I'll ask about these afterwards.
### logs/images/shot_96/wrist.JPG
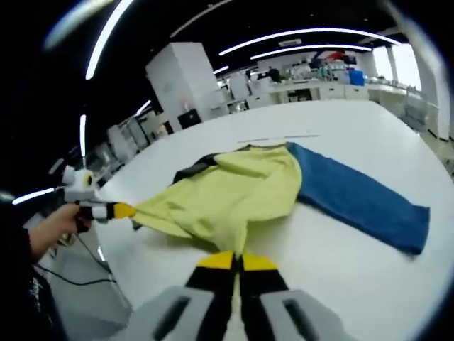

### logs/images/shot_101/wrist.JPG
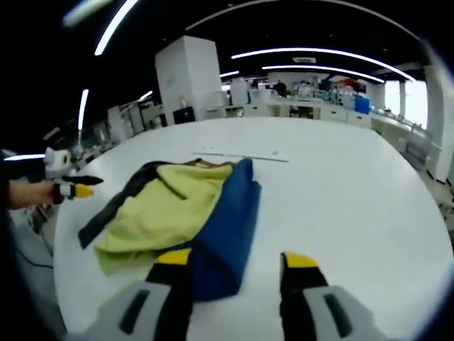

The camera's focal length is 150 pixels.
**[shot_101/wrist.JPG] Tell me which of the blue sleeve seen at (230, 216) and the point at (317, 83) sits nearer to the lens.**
blue sleeve seen at (230, 216)

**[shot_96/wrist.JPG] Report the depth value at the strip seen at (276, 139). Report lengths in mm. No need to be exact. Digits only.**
457

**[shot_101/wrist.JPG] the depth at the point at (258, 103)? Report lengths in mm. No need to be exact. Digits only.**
2054

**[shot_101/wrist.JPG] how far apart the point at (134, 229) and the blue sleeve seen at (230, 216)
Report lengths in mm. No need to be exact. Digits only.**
130

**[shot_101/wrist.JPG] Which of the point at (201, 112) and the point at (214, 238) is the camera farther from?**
point at (201, 112)

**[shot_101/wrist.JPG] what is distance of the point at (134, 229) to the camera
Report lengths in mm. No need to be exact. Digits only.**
158

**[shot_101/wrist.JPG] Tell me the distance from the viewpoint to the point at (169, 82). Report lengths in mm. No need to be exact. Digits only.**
2396

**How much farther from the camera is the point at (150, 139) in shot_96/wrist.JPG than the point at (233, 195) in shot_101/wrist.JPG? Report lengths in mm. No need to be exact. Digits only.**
5049

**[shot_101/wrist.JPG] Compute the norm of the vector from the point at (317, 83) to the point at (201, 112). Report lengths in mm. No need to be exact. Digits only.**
4456

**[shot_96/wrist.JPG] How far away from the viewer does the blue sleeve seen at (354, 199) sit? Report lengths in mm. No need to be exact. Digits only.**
183

